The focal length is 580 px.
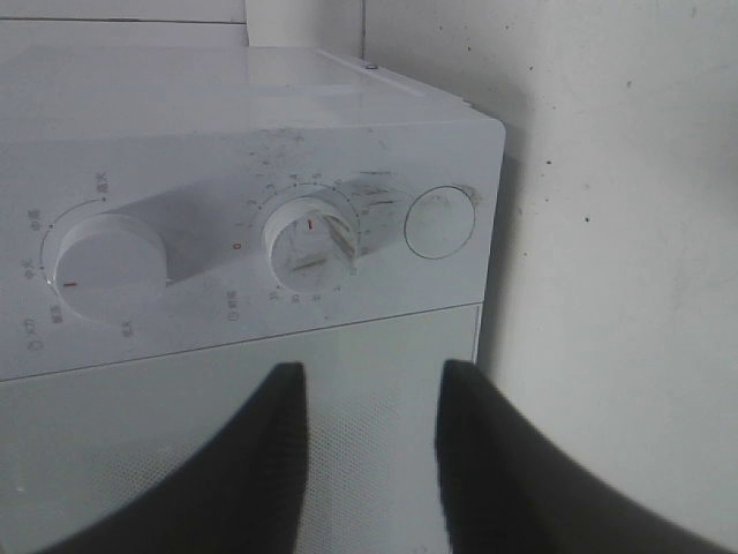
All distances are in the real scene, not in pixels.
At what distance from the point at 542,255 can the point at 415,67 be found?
0.178 m

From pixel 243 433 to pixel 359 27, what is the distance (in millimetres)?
457

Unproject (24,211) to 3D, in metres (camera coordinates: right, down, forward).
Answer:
(-0.122, -0.015, 0.206)

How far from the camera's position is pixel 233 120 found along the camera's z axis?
0.781 ft

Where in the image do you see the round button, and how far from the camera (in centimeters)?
[441,223], 26.7 centimeters

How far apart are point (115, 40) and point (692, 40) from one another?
86.3 centimetres

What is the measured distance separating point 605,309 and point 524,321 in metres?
0.061

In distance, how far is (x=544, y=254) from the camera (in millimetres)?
267

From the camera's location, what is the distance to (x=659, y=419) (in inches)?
8.26

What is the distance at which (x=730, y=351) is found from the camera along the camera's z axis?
179 millimetres

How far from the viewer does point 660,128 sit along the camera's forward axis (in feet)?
0.648

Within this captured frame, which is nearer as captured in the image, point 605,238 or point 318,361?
point 605,238

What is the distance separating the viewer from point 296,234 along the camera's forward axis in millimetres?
229

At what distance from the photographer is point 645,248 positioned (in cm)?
20.8

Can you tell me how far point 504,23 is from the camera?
28.3cm

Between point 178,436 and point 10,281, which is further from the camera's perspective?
point 178,436

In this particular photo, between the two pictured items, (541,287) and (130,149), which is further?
(541,287)

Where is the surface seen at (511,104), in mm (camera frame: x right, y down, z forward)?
(70, -73, 282)
